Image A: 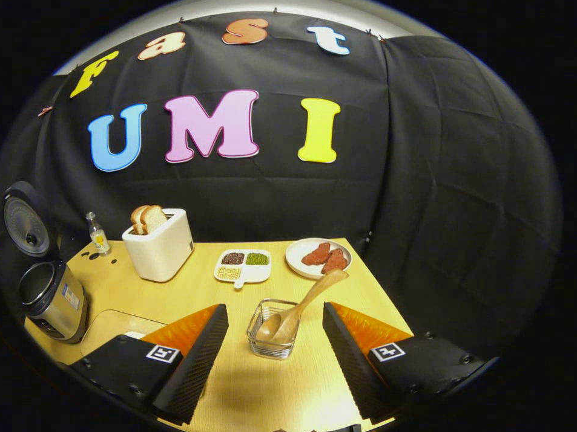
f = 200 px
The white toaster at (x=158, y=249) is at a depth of 39.4 centimeters.
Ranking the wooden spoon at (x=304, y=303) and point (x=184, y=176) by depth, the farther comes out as point (x=184, y=176).
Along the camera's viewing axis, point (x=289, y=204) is 77.2 centimeters out.
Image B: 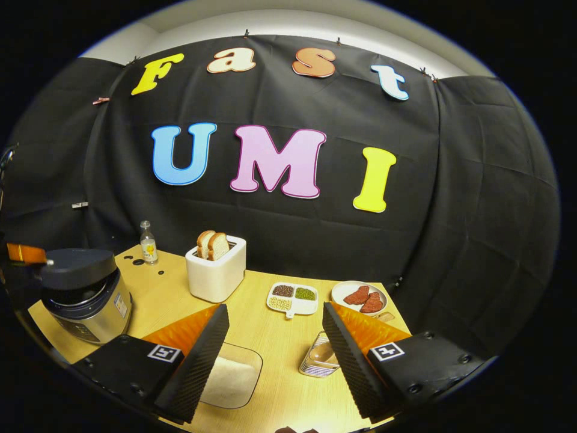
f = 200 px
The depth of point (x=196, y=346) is 7.0 centimeters.
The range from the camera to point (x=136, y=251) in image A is 36.7 centimeters.
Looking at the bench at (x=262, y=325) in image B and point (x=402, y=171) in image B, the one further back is point (x=402, y=171) in image B.
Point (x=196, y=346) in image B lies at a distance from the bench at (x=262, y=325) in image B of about 43.4 centimeters.
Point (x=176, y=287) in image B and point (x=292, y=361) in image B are 44.1 centimeters apart.
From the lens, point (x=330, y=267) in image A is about 50.4 centimeters away.
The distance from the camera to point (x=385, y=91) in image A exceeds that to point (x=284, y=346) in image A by 46.4 centimeters.
